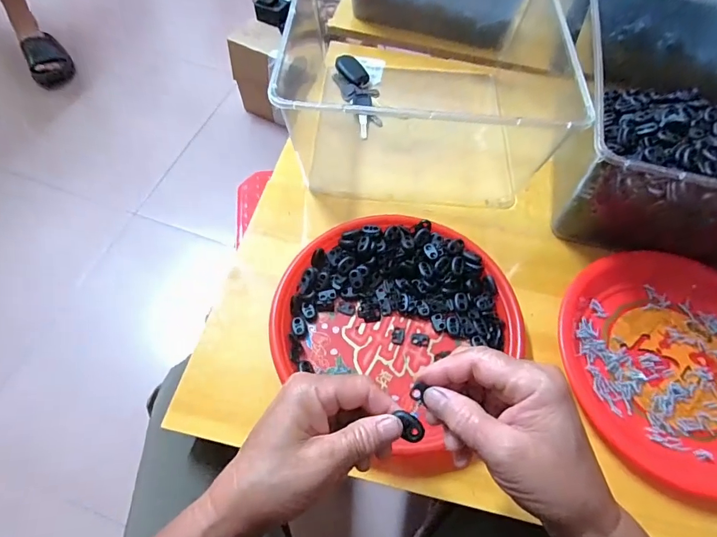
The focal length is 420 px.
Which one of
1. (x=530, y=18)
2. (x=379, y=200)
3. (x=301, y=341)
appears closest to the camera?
(x=301, y=341)

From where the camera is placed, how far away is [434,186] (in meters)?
0.518

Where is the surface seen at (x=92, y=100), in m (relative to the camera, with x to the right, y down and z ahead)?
(-1.044, -0.661, 1.640)

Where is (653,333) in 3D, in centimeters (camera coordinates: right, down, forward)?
(30.4, 6.7, 43.1)

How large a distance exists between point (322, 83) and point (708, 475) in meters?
0.628

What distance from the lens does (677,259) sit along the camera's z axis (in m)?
0.444

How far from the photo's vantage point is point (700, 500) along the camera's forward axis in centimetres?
36.1

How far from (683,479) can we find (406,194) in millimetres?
387

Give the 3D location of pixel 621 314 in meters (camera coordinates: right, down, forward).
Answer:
(0.276, 0.049, 0.438)

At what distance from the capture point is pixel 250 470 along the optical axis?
22.4 cm

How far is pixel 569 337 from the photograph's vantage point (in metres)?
0.413

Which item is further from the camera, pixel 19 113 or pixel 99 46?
pixel 99 46

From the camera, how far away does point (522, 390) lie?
0.229m

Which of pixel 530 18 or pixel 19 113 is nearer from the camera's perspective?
pixel 530 18

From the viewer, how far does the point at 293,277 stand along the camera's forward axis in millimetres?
422

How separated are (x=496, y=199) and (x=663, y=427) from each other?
0.935 feet

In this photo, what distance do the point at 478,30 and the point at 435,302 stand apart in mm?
451

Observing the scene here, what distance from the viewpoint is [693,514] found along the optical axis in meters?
0.356

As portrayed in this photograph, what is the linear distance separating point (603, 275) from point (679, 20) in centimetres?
37.3

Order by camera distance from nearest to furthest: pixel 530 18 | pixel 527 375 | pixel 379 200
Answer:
1. pixel 527 375
2. pixel 379 200
3. pixel 530 18

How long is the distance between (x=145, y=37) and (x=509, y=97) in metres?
1.905

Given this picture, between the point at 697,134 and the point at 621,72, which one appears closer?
the point at 697,134

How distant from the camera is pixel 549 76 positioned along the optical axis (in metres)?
0.585
